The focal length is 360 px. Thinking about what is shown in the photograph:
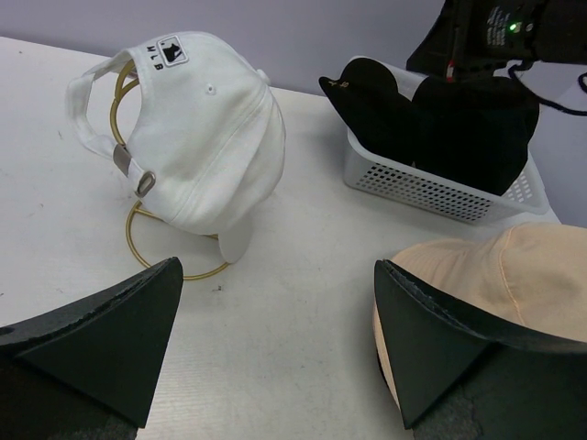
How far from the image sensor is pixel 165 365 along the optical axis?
1.211ft

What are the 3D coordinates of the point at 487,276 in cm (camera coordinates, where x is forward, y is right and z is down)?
(29.3, 16.0, 4.3)

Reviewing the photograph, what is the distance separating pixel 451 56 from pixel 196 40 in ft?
0.796

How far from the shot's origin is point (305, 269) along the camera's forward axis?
1.594 feet

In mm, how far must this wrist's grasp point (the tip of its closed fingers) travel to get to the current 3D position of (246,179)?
168

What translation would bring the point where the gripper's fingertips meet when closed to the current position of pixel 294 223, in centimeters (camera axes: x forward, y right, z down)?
(37.4, 1.0, -1.8)

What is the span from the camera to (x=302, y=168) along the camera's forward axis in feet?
1.935

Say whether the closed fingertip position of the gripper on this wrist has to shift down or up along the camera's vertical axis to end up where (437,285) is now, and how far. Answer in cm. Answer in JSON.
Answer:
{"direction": "down", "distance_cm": 4.4}

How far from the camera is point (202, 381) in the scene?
371 mm

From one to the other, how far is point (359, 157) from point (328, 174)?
0.099 m

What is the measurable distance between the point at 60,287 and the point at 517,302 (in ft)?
1.415

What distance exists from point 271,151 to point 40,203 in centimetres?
30.3

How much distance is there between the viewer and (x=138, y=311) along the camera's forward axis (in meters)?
0.106

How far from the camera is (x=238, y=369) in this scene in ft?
1.273

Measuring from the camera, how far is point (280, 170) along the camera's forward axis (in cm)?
33.4

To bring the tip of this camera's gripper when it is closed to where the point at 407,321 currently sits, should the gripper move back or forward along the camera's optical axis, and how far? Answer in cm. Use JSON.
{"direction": "back", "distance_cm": 4.3}

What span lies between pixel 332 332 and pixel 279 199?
8.14 inches

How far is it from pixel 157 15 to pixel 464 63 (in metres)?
0.465

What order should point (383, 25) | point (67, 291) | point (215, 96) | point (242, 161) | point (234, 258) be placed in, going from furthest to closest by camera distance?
point (383, 25), point (234, 258), point (67, 291), point (242, 161), point (215, 96)

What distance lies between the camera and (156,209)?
273mm

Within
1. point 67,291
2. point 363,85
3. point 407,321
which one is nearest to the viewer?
point 407,321

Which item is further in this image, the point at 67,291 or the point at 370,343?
the point at 370,343

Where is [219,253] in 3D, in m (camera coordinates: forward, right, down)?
(0.460, -0.092, 0.037)

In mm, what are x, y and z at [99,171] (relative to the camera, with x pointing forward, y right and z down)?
(470, -252, -69)

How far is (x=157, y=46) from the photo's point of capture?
0.264m

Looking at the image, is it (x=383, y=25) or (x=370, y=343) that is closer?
(x=370, y=343)

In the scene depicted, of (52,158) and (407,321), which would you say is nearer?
(407,321)
